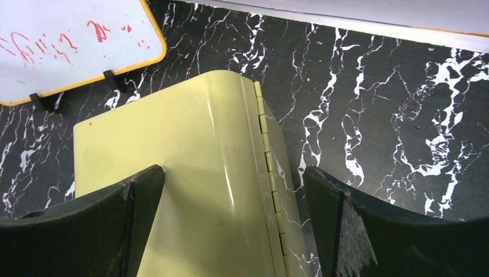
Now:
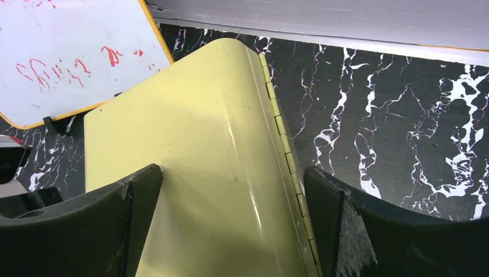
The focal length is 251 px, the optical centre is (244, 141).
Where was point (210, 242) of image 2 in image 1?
[202, 219]
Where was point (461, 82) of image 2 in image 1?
[446, 66]
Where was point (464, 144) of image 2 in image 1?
[444, 127]
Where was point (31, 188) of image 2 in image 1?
[22, 165]
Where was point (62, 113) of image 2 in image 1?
[49, 90]
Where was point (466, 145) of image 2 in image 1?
[445, 127]
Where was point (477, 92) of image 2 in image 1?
[460, 76]
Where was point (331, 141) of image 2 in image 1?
[320, 122]
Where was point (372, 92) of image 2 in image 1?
[361, 74]
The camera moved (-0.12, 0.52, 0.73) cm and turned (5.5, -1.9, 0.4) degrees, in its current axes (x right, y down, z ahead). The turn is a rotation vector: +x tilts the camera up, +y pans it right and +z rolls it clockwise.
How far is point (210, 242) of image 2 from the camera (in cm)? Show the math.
Same point in image 1: (202, 219)
Lens distortion: small
With the camera's turn undone = (202, 219) rotated by (-5.5, 1.9, -0.4) degrees = (210, 246)
Shift in y = 246 - 242 = 4 px, too small to triangulate
Estimated depth ≈ 13.0 cm
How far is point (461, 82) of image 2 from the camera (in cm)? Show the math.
Same point in image 1: (446, 66)
Lens distortion: small
With the camera's turn undone = (446, 66) rotated by (-5.5, 1.9, -0.4) degrees = (454, 88)
Shift in x = 454 - 461 = -7 px, too small to triangulate
Estimated depth ≈ 28.7 cm
